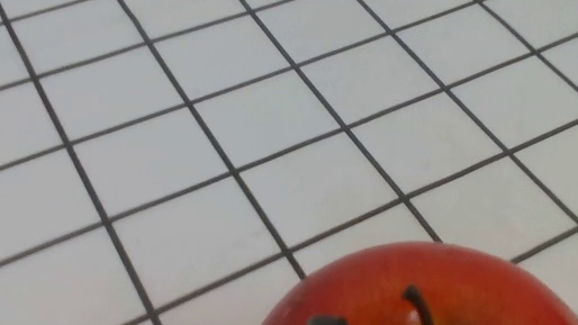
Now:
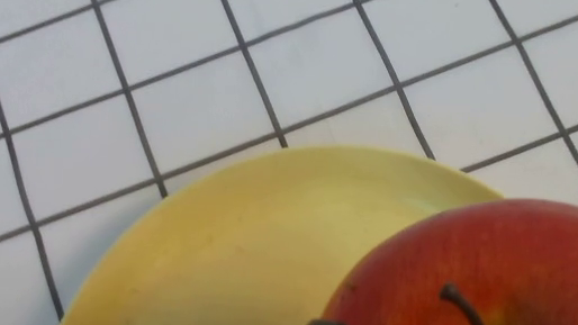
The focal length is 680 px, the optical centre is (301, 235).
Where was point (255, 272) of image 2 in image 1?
out of view
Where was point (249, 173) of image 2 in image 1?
out of view
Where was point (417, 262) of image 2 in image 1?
moved
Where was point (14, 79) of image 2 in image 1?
out of view
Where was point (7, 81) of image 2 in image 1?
out of view
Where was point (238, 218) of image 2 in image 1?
out of view
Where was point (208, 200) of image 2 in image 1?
out of view
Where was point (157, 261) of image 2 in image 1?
out of view
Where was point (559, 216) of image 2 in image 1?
moved
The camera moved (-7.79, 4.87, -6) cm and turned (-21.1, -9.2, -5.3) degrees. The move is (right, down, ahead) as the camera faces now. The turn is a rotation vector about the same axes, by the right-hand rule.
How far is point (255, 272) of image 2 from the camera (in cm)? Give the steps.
In image 1: out of view, so can't triangulate
Depth ≈ 24.5 cm
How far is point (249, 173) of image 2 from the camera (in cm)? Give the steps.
In image 1: out of view, so can't triangulate
Depth ≈ 24.1 cm
